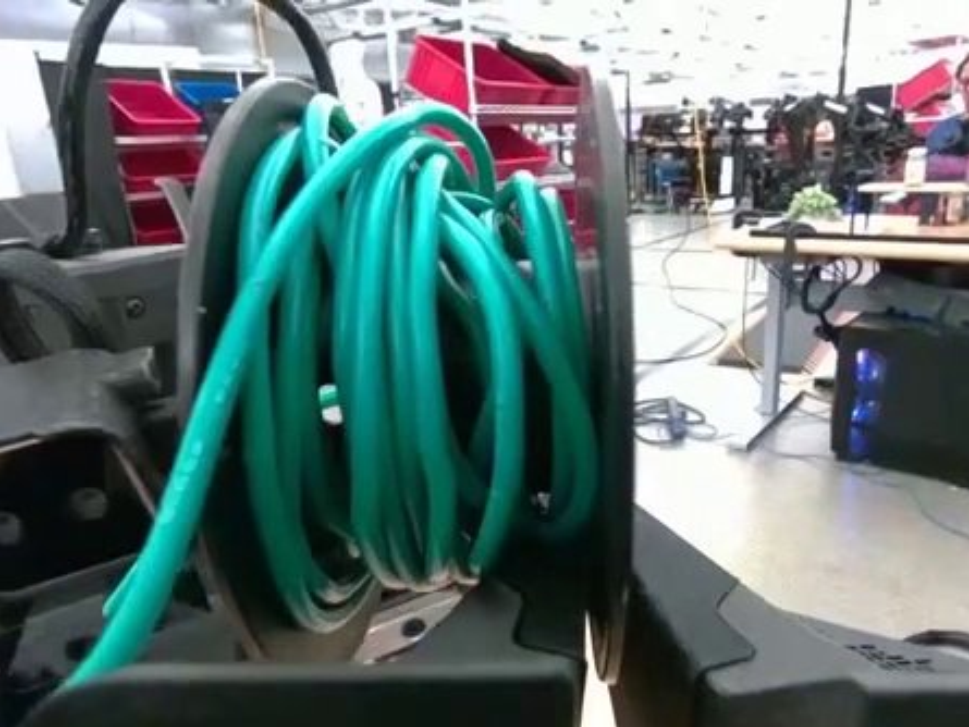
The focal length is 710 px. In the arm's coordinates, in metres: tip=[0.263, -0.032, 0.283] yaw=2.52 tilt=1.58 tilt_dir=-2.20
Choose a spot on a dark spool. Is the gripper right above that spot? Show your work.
Dark spool: at (610, 371)
Where the gripper would land: (591, 515)
Gap right in the image ≈ 0.002 m
Gap up in the image ≈ -0.020 m (measured in the arm's xy plane; from this camera angle, the point appears above the landing spot)
Image right, in the arm's axes = (cos(yaw), sin(yaw)) = (cos(2.52), sin(2.52)) = (-0.813, 0.582)
Image up, in the arm's axes = (-sin(yaw), cos(yaw)) = (-0.582, -0.813)
Move = gap right × image right + gap up × image up = 0.002 × (-0.813, 0.582) + (-0.020) × (-0.582, -0.813) = (0.010, 0.017) m
New position = tip + move = (0.263, -0.032) + (0.010, 0.017) = (0.273, -0.015) m
Distance to move = √(0.010² + 0.017²) = 0.01972 m
Lined up (within 0.02 m)? 0.01972 < 0.02, so yes
